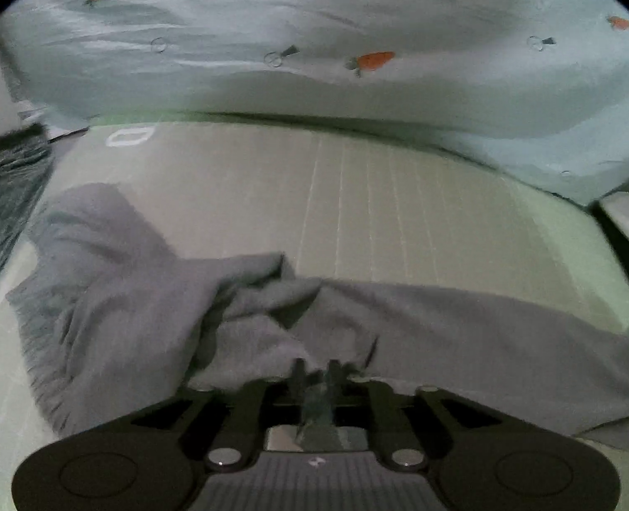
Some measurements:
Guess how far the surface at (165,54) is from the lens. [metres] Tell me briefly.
The distance from the camera to the surface at (165,54) is 0.372 metres.

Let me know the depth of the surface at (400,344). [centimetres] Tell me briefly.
The z-distance from the camera to the surface at (400,344) is 24.0 centimetres.

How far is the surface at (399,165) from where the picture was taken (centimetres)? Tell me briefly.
In camera coordinates, the surface at (399,165) has a depth of 45.5 centimetres.

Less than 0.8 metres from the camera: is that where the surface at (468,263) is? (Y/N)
Y

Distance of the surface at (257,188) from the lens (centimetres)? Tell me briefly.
In camera coordinates, the surface at (257,188) has a depth of 37.4 centimetres.

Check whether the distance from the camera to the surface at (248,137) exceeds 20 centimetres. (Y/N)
Y

